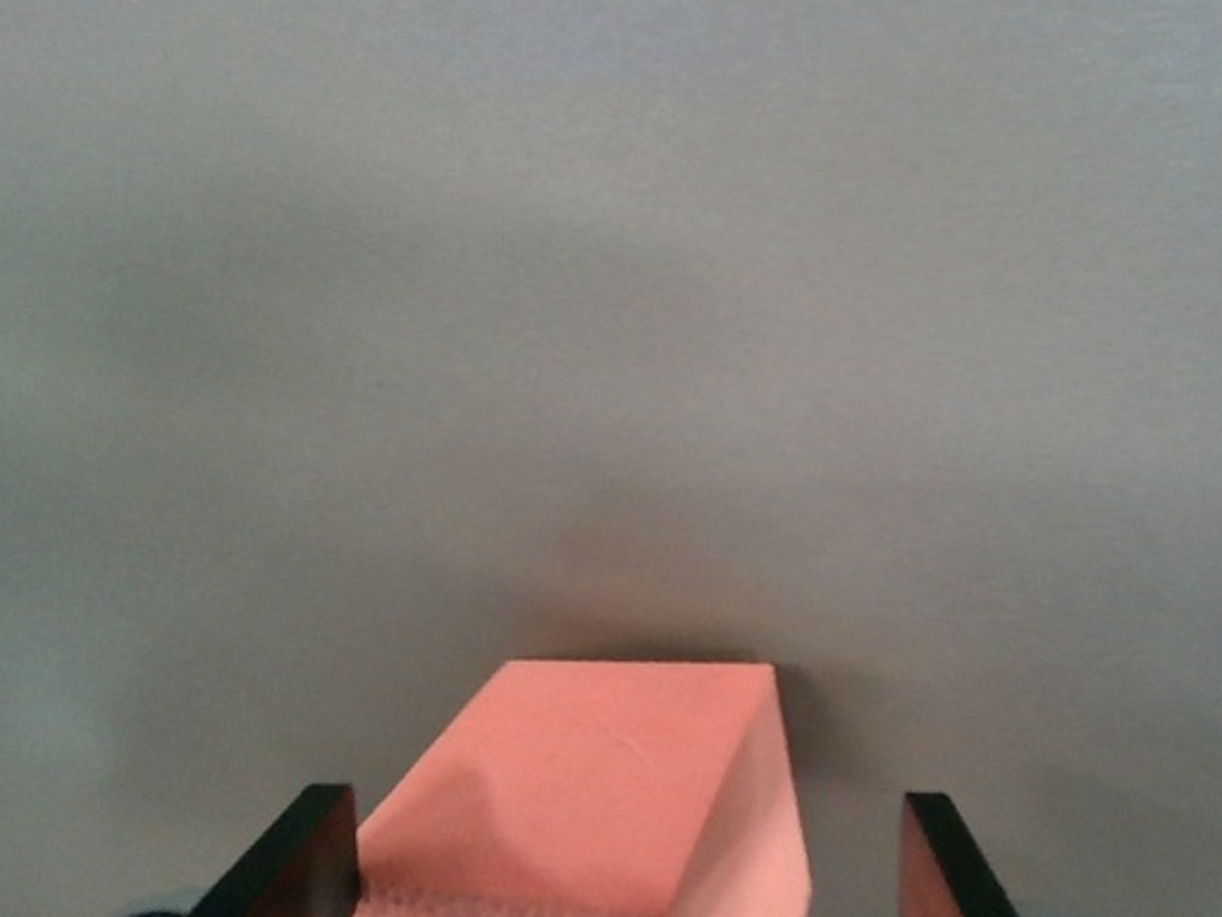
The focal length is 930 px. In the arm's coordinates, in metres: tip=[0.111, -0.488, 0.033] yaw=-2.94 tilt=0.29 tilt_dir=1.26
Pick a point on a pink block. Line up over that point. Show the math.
Pink block: pixel (583, 865)
Where the gripper would land: (632, 837)
Gap right in the picture ≈ -0.002 m
Gap up in the picture ≈ 0.014 m, after correcting for the viewing angle (in raw pixels, the point is below the landing spot)
Picture right, in the arm's axes = (cos(yaw), sin(yaw)) = (cos(-2.94), sin(-2.94)) = (-0.980, -0.200)
Picture up, in the arm's axes = (-sin(yaw), cos(yaw)) = (0.200, -0.980)
Move = gap right × picture right + gap up × picture up = -0.002 × (-0.980, -0.200) + 0.014 × (0.200, -0.980) = (0.005, -0.013) m
Target = tip + move = (0.111, -0.488) + (0.005, -0.013) = (0.116, -0.501) m
Length of the move = √(0.005² + (-0.013)²) = 0.014 m
Lined up before moving (within 0.02 m)? 0.014 < 0.02, so yes
